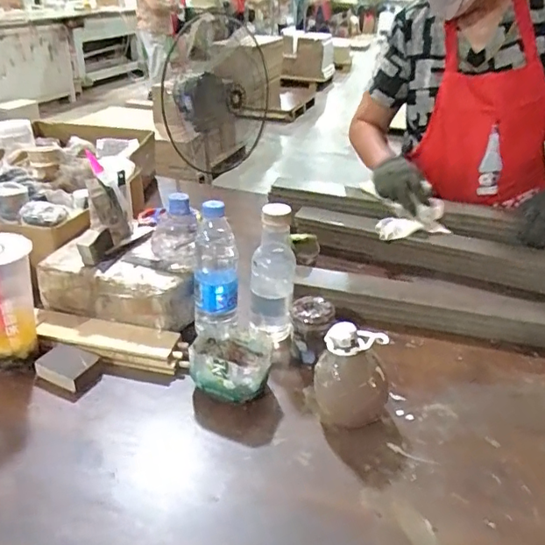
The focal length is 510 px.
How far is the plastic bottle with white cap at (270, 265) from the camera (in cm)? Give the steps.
Edge pixels: (287, 204), (275, 345)
True size ≈ 20.7 cm
Size in pixels = √((287 - 275)² + (345 - 204)²) = 142 px
Distance from the camera = focal length · true size / size in pixels = 510 · 20.7 / 142 = 74.3 cm
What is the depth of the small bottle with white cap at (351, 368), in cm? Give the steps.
Edge pixels: (351, 322), (351, 428)
True size ≈ 13.1 cm
Size in pixels = 428 - 322 = 106 px
Distance from the camera = focal length · true size / size in pixels = 510 · 13.1 / 106 = 63.0 cm
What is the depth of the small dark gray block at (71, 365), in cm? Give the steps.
Edge pixels: (36, 374), (99, 358)
True size ≈ 8.9 cm
Size in pixels = √((99 - 36)² + (374 - 358)²) = 65 px
Distance from the camera = focal length · true size / size in pixels = 510 · 8.9 / 65 = 69.8 cm
